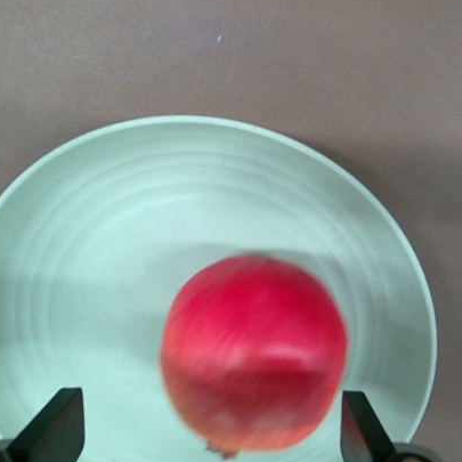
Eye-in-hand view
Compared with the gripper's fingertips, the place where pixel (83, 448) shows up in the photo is lower.
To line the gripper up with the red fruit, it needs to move 0.014 m right.
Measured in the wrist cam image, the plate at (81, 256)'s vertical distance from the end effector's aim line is 0.045 m up.
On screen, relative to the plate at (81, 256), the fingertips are lower.
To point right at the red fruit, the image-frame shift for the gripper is up.
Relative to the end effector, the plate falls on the left.
